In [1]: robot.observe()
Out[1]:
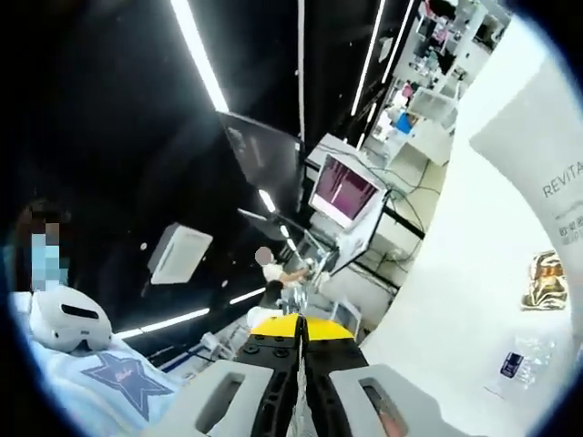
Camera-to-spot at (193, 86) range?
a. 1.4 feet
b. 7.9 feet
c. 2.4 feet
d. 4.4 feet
d
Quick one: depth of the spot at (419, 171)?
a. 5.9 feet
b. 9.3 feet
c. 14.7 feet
b
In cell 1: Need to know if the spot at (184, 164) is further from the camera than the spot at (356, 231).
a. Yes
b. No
a
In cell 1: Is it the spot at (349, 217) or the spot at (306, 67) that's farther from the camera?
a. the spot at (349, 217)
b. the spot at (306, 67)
b
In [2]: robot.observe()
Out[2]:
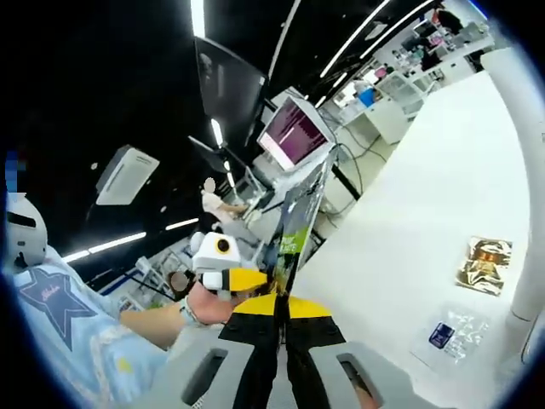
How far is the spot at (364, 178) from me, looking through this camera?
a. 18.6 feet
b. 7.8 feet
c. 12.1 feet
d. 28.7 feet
b
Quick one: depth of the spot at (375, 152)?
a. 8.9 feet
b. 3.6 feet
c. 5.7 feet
a
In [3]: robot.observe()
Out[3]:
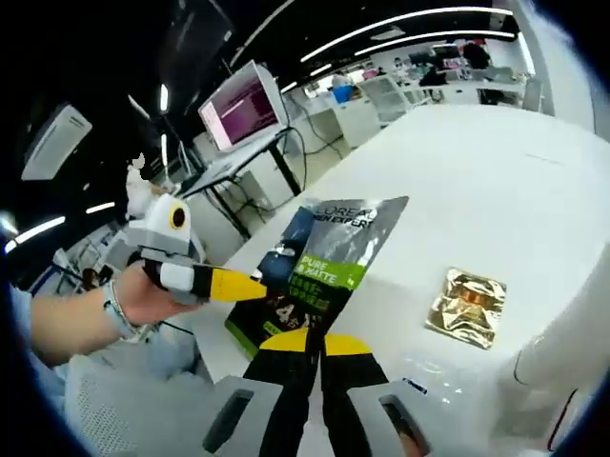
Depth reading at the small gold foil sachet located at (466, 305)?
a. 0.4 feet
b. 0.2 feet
a
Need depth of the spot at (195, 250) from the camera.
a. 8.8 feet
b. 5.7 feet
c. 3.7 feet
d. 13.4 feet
c
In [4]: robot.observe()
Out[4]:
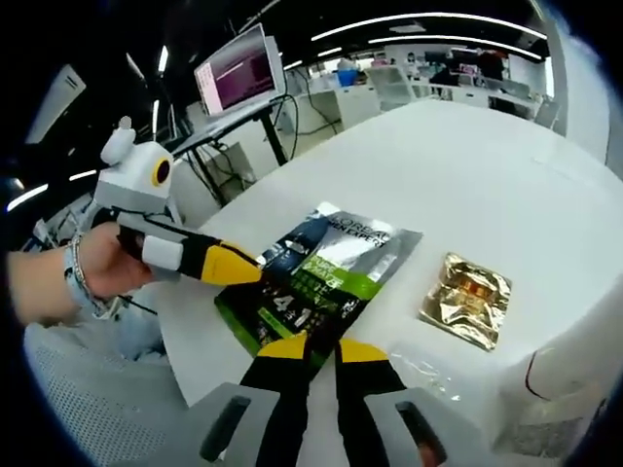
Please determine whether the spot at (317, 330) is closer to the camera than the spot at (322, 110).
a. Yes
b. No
a
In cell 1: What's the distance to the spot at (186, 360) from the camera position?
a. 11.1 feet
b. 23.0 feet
a
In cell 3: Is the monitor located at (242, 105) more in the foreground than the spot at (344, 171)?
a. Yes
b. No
b
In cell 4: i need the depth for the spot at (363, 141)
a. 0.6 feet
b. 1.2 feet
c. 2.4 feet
b
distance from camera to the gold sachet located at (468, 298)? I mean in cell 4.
0.4 feet.
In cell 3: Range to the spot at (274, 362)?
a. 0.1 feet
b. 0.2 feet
b
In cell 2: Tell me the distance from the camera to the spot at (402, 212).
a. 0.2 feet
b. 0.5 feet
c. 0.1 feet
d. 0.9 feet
d
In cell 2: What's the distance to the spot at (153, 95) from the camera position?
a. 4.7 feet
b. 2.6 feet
a
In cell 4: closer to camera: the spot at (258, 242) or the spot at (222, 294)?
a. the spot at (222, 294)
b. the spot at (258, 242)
a
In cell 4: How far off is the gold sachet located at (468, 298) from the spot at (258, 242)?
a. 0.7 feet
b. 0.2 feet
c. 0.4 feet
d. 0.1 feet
a
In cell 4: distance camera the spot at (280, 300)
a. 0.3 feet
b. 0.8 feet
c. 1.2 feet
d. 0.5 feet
d
